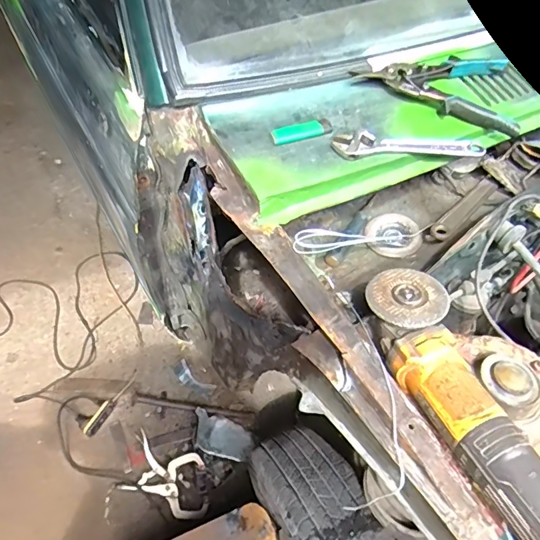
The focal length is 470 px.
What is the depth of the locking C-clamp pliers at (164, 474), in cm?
129.3
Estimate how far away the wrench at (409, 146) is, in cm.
61.9
